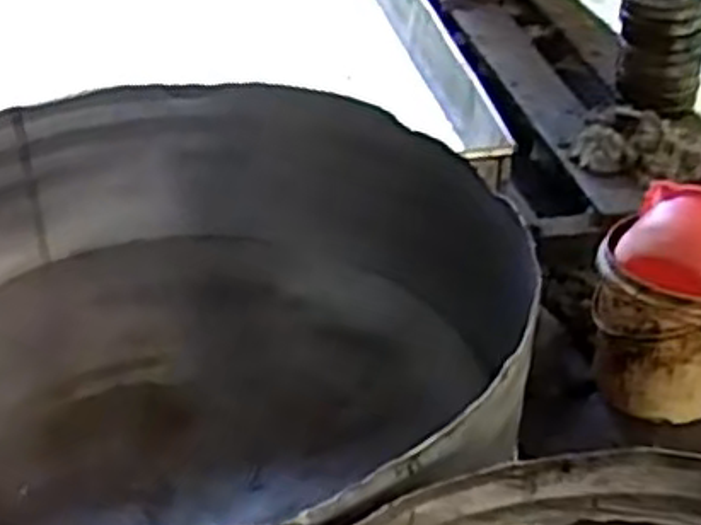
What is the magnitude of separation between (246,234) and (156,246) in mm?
104

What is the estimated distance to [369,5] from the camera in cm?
193.7

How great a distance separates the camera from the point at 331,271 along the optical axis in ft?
3.597

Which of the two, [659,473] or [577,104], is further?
[577,104]

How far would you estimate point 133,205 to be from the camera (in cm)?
110.5

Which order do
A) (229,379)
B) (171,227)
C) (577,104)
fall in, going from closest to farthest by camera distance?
(229,379) → (171,227) → (577,104)

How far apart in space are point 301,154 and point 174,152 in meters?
0.140

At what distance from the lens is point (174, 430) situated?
0.897 meters

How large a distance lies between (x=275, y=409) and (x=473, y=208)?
27.6 centimetres

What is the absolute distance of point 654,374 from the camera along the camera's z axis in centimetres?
109.5

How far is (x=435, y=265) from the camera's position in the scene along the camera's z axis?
107.0 centimetres

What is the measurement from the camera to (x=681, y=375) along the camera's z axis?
108.1 centimetres

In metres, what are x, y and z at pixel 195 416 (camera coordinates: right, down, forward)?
(-0.144, 0.143, 0.905)

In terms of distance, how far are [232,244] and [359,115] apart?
232 mm

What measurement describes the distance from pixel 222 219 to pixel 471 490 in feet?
1.937

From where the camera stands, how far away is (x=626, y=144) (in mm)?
1421

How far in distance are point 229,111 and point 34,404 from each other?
1.194 ft

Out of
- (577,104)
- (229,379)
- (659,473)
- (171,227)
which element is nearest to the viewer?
(659,473)

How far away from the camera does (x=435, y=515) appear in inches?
23.88

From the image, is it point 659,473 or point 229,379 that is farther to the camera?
point 229,379

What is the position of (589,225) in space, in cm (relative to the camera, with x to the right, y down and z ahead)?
(31.5, -4.7, 135.4)

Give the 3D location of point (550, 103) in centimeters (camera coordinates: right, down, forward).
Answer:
(30.1, -24.1, 155.7)
